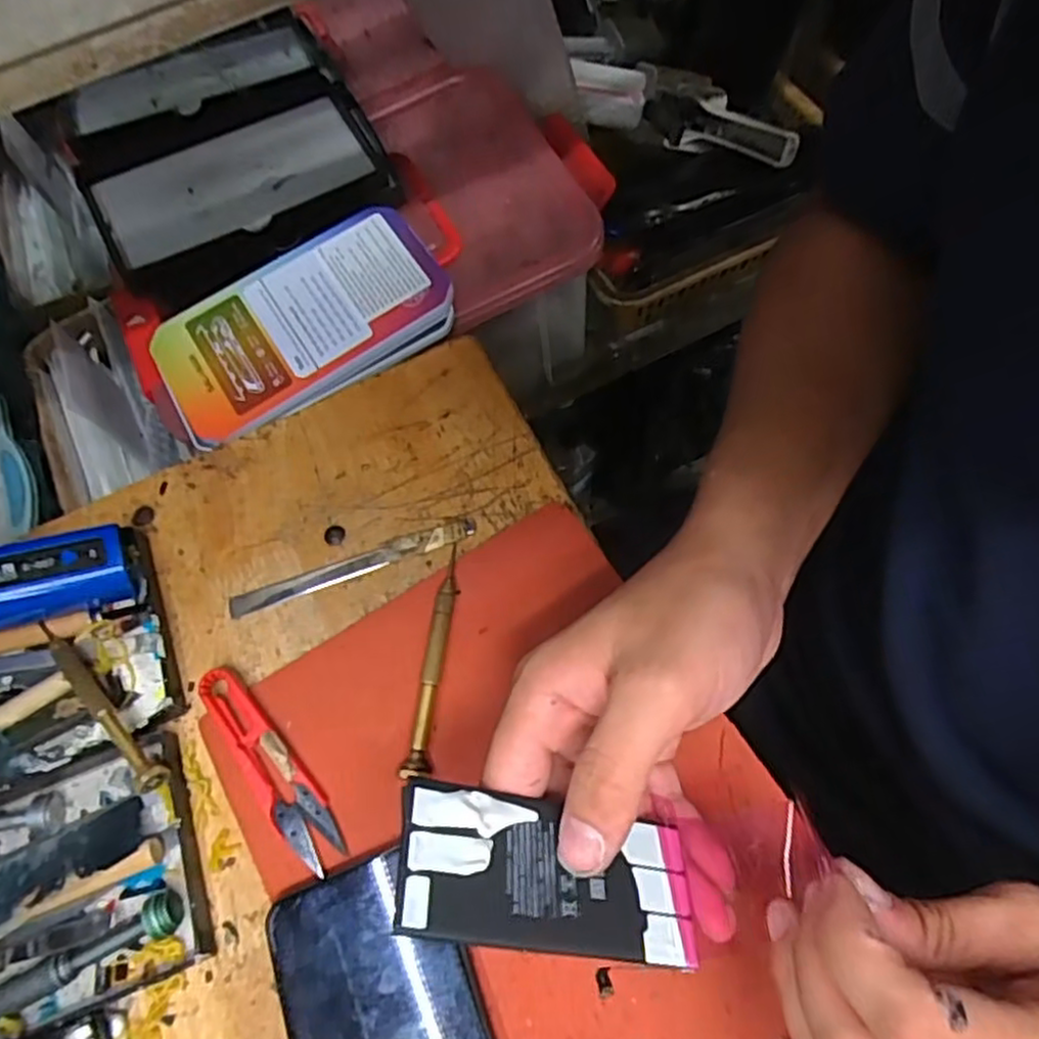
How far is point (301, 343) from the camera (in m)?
0.45
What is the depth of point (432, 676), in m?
0.33
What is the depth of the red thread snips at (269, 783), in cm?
32.1
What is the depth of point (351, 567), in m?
0.36
